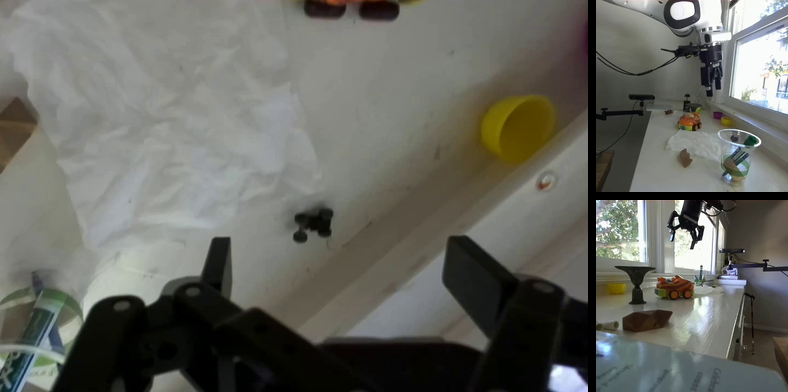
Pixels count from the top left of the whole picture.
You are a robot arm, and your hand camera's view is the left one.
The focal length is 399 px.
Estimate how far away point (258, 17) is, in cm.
28.9
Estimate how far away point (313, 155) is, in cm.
35.2
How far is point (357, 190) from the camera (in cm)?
38.2
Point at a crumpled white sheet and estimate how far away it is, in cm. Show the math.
Position in the image: (176, 125)
Opposite edges: (43, 129), (290, 71)
Apparent size = √((290 − 43)² + (129 − 71)²) = 254 px
Actual size ≈ 18.6 cm
Depth = focal length × actual size ÷ apparent size = 399 × 18.6 ÷ 254 = 29.2 cm
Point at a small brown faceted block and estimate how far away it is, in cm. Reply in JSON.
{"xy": [2, 145], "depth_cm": 26.6}
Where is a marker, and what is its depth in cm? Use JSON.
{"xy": [32, 332], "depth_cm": 30.8}
